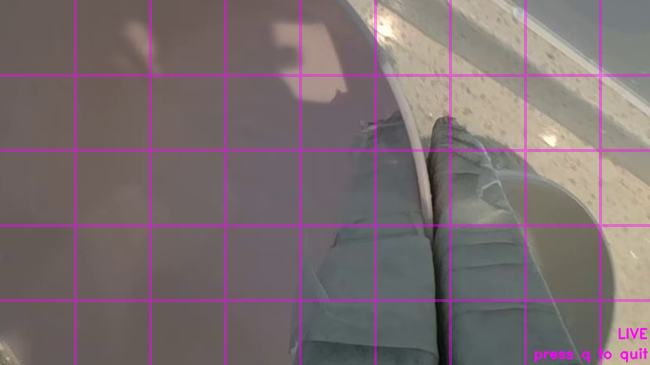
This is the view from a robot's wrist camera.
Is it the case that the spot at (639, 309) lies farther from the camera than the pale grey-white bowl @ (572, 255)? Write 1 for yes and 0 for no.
1
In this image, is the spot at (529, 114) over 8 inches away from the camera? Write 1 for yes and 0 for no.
1
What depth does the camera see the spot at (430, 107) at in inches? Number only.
10.2
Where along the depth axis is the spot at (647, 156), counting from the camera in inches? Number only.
9.6
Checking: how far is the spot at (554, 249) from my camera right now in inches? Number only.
9.5
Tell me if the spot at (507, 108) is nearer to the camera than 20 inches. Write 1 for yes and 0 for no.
1
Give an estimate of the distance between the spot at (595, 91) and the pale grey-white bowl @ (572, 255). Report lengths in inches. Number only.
3.0
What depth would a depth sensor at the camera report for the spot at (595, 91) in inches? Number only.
8.9
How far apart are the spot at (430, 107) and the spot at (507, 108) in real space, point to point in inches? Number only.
1.6
